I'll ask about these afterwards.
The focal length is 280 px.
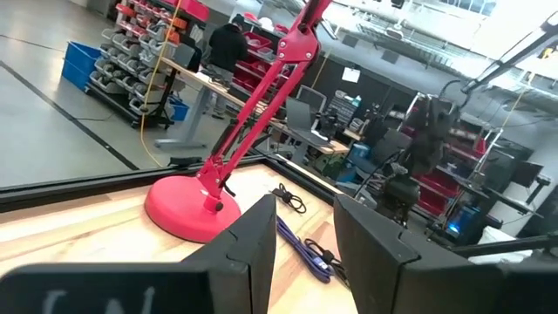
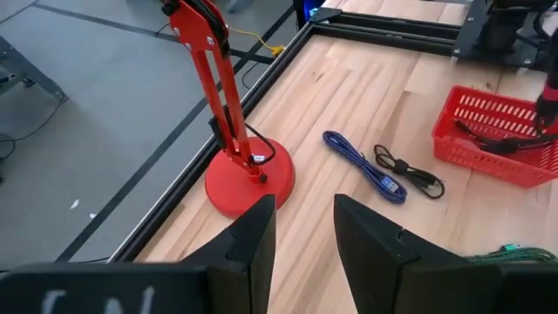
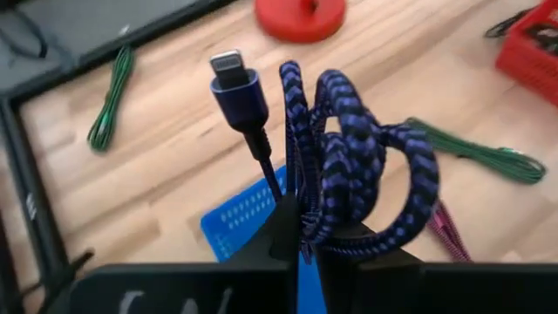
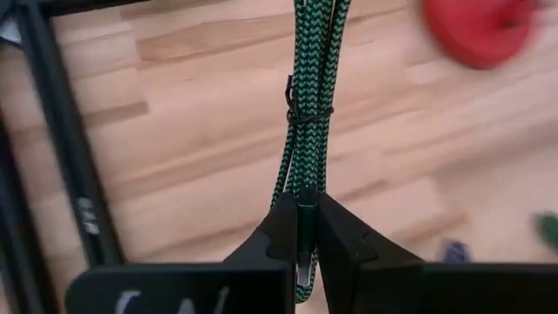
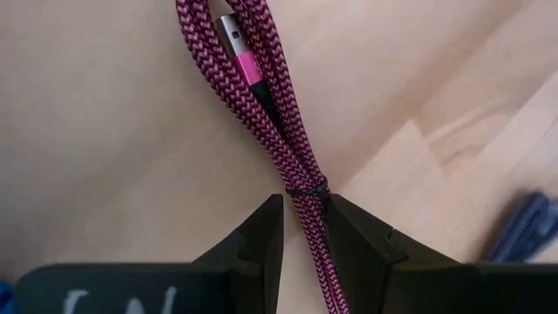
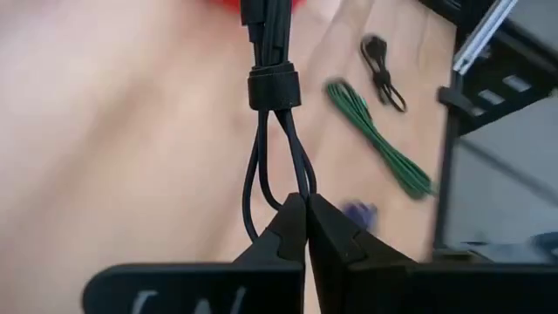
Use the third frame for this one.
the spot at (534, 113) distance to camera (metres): 0.38
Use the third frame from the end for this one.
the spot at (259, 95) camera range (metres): 0.28
